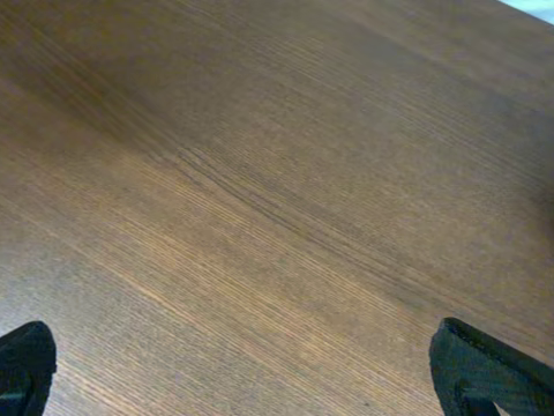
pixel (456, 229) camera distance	35.7 cm.
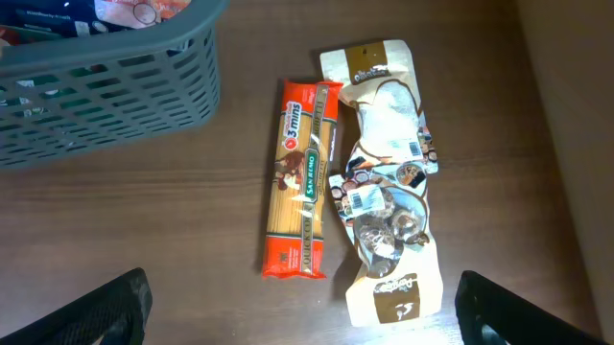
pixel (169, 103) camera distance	34.0 cm.
